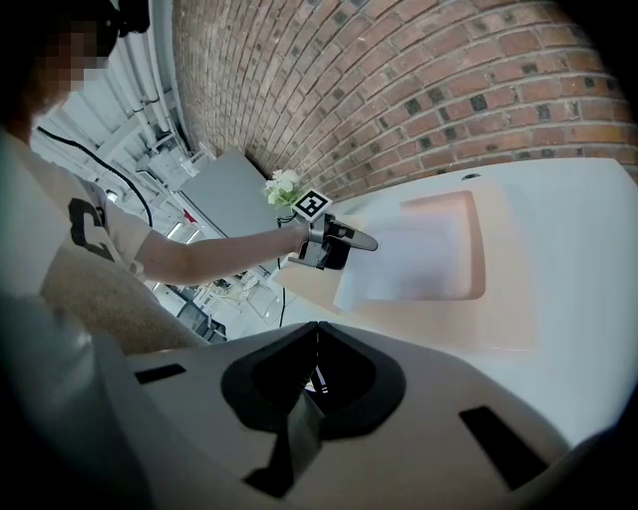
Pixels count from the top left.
### So how far away from us is the spot at (x=427, y=252) in this picture? Tell me briefly.
The depth is 25.8 centimetres.

### For this photo, is the spot at (x=271, y=132) or the paper closer to the camera? Tell me briefly.
That would be the paper.

